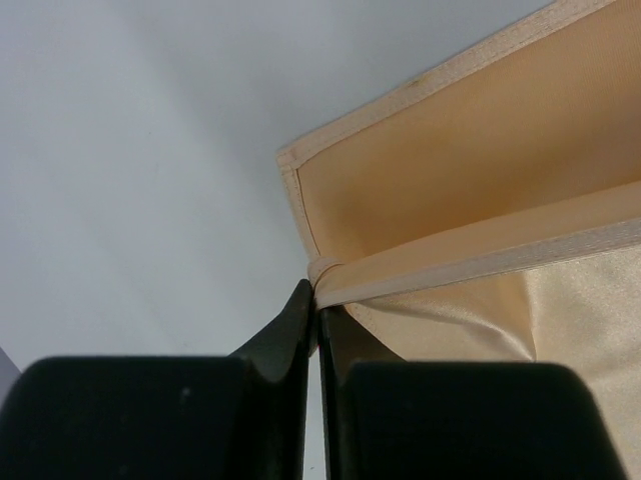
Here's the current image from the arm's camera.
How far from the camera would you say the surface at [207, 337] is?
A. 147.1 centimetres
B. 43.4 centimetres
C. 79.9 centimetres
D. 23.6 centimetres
D
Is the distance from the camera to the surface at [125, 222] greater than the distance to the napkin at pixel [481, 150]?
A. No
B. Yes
B
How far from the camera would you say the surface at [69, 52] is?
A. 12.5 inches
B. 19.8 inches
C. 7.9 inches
C
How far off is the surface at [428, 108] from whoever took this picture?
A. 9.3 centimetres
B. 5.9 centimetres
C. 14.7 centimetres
C
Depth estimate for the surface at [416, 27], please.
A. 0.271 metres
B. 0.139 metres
B
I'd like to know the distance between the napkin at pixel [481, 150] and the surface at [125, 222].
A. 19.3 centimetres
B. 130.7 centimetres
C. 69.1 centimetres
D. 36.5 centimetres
A
